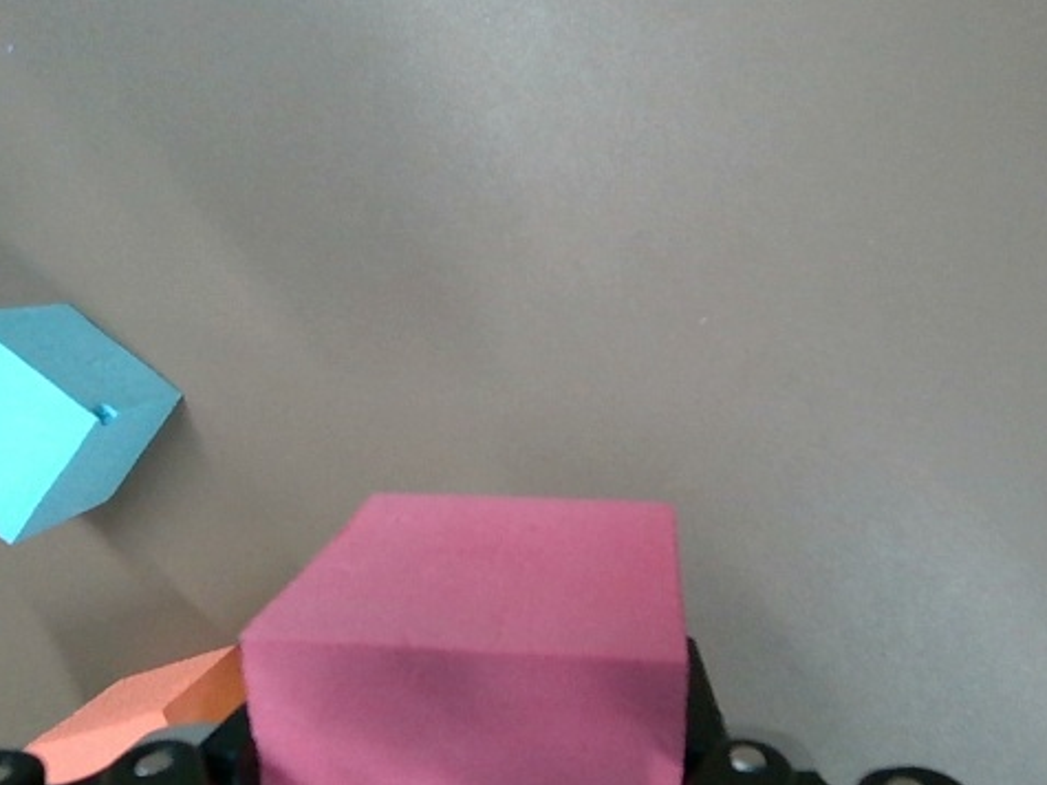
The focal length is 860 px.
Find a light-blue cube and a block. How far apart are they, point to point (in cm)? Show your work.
Light-blue cube: at (27, 415), depth ≈ 29.5 cm
Block: at (468, 673), depth ≈ 11.1 cm
Offset across the image ≈ 17.3 cm
Depth offset = 29.5 - 11.1 = 18.4 cm
Distance = sqrt(offset across the image^2 + depth offset^2) = sqrt(17.3^2 + 18.4^2) = 25.3 cm
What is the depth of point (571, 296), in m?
0.330
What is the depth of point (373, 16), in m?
0.323
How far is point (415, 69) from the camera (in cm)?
32.4
